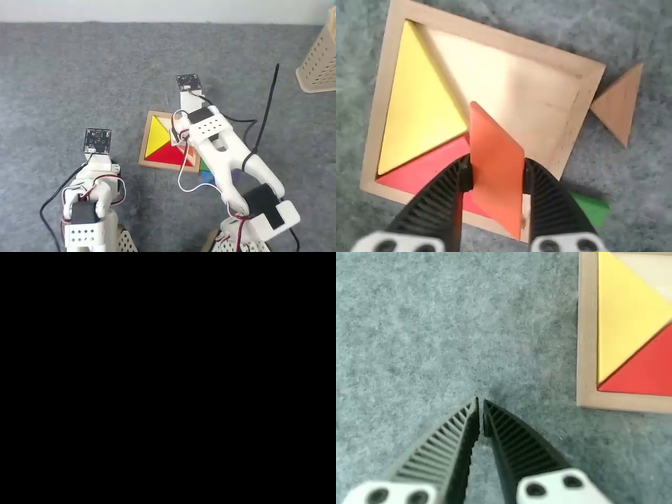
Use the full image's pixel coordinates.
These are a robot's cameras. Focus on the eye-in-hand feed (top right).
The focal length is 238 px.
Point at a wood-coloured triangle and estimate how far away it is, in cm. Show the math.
Pixel: (617, 102)
Edge pixels: (597, 98), (635, 105)
Span in pixels = sqrt((635 - 597)^2 + (105 - 98)^2) = 39 px
Actual span: about 2.1 cm
Depth = focal length * actual span / span in pixels = 238 * 2.1 / 39 = 12.8 cm
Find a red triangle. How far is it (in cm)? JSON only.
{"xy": [422, 173], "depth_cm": 15.6}
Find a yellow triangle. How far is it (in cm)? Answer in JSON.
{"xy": [415, 105], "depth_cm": 14.7}
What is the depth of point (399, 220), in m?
0.082
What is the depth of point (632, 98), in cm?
13.1
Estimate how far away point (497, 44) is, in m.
0.134
